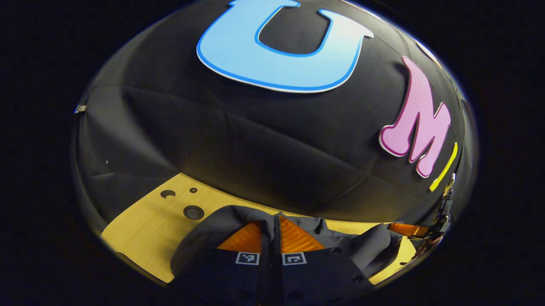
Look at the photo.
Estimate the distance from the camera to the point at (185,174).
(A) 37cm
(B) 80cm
(A) 37cm
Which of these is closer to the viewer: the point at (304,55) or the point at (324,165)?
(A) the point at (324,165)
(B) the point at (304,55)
(B) the point at (304,55)
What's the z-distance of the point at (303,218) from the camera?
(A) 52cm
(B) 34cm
(B) 34cm
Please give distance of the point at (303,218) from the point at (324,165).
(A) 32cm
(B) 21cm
(B) 21cm
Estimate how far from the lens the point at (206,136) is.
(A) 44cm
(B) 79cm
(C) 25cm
(C) 25cm
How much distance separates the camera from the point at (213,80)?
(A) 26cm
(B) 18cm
(B) 18cm
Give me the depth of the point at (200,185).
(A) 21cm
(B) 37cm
(B) 37cm
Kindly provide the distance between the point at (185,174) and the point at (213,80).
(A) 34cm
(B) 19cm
(A) 34cm
